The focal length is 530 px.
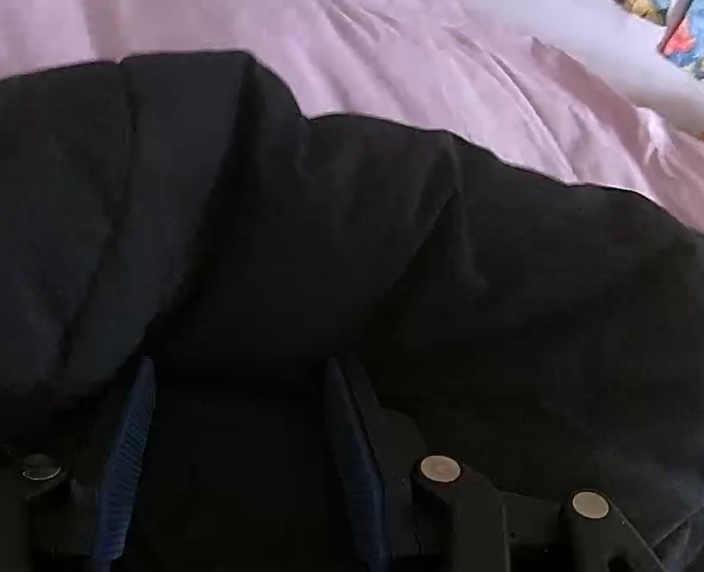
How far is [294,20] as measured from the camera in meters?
0.241

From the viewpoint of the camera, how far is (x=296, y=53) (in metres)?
0.234

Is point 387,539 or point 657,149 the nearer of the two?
point 387,539

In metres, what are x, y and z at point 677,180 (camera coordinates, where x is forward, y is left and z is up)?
(0.399, -0.290, 0.080)

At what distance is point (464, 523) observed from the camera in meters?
0.071

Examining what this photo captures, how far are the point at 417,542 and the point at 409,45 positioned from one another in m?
0.275

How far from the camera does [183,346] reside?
0.367ft

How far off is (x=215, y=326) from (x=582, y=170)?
31.6 centimetres

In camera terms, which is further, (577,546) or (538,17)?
(538,17)

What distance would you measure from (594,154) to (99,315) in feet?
1.193

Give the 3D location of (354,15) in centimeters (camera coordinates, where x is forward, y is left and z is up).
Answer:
(26.9, -0.7, 14.6)

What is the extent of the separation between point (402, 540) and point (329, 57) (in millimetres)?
227

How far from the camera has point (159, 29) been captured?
8.14 inches

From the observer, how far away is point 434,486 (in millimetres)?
80

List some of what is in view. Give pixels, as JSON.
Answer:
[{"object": "dark padded jacket", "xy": [142, 211]}]

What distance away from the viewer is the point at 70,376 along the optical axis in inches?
3.62

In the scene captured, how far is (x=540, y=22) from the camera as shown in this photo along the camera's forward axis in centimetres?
46.6

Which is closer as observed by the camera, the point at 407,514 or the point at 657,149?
the point at 407,514
